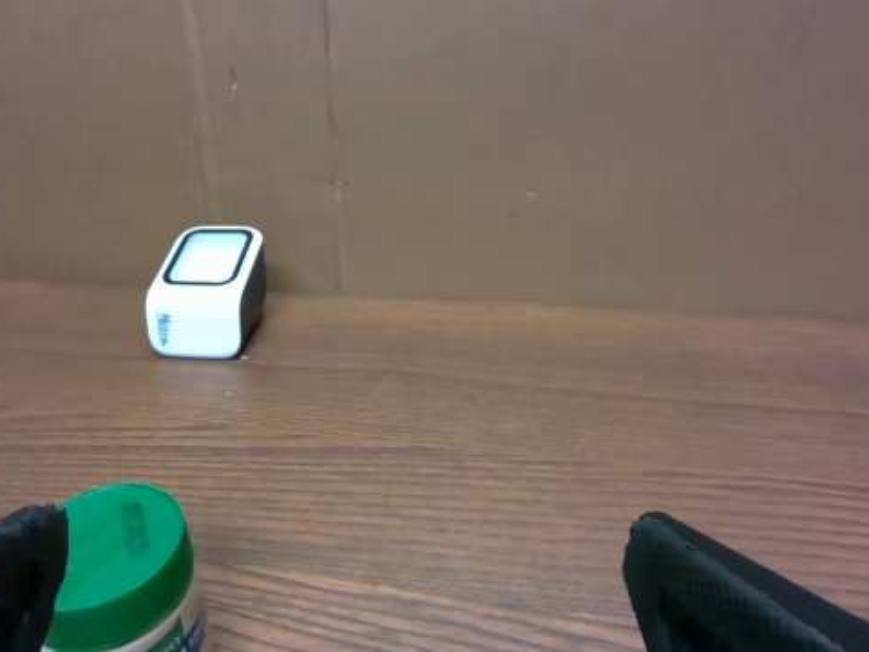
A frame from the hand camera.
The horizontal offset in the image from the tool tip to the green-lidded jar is 8 centimetres left.
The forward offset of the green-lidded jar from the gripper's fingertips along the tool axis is 8 centimetres.
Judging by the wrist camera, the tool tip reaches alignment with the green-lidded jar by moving down.
